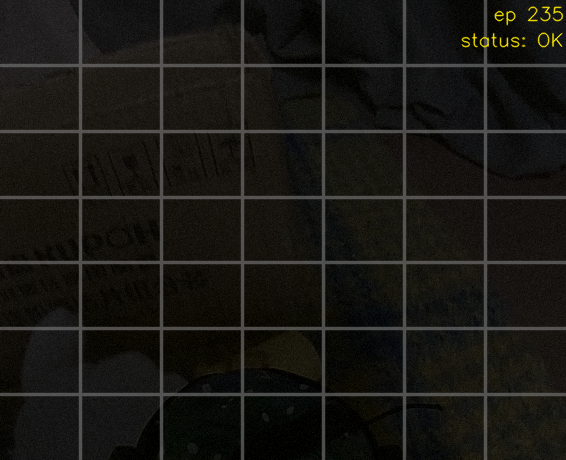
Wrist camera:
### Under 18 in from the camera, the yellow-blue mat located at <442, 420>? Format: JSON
{"estimate": true}

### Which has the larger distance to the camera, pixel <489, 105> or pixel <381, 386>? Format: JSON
{"estimate": "pixel <489, 105>"}

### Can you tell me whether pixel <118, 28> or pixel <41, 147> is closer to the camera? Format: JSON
{"estimate": "pixel <41, 147>"}

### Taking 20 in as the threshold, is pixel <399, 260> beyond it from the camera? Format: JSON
{"estimate": false}

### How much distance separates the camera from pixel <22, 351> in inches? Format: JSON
{"estimate_in": 9.8}

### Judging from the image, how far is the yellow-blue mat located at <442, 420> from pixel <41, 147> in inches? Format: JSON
{"estimate_in": 8.9}

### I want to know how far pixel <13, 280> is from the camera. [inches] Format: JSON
{"estimate_in": 8.6}

